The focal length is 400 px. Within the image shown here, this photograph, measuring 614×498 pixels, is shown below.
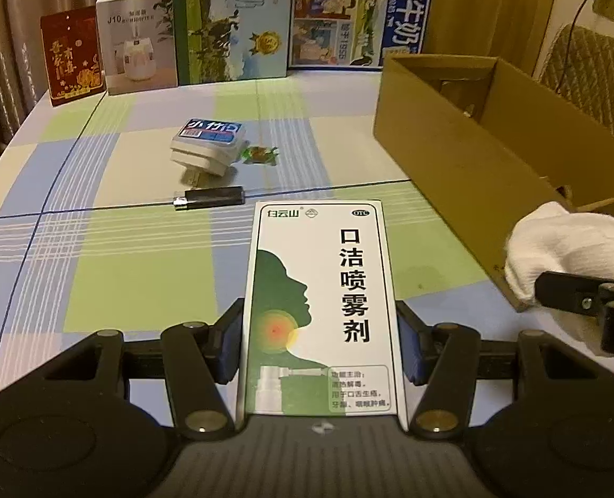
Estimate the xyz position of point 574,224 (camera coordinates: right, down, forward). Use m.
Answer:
(0.146, -0.010, 0.180)

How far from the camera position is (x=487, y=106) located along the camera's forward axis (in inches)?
22.35

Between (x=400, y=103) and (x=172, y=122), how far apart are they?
0.334 meters

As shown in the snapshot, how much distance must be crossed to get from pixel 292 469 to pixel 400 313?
88mm

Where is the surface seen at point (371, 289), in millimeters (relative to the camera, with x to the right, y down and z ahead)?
(23, 15, 138)

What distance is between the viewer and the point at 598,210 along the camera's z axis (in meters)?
0.263

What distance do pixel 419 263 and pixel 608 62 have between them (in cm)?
76.0

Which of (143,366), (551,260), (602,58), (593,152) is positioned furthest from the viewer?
(602,58)

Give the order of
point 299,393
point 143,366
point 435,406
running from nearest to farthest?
point 435,406 < point 143,366 < point 299,393

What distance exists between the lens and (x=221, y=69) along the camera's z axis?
636 mm

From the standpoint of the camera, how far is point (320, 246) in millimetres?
150

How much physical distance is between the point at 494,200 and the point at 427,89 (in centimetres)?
14.7

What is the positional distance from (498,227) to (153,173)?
40.1 cm

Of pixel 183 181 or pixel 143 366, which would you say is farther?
pixel 183 181

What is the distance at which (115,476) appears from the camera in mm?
47

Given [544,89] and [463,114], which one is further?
[544,89]

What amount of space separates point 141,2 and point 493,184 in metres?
0.579

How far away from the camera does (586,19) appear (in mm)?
688

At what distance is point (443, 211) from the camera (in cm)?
43.2

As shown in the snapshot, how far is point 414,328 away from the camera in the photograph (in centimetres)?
11.9

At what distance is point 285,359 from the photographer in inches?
4.91

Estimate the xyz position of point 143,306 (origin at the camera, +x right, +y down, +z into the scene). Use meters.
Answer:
(-0.146, 0.054, 0.331)
